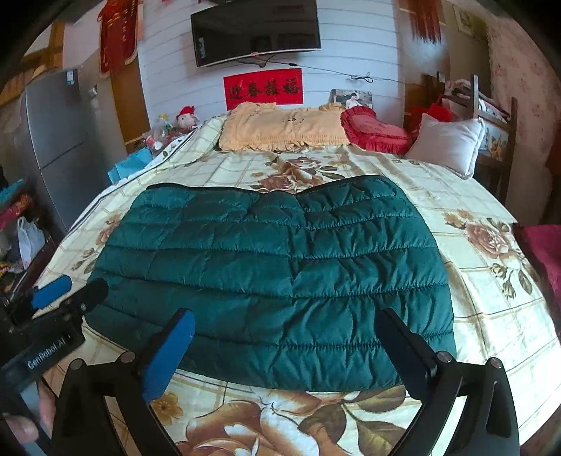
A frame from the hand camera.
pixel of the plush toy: x=186, y=118
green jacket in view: Y
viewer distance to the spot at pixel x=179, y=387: 185 millimetres
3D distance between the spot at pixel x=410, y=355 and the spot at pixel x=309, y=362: 104 millimetres
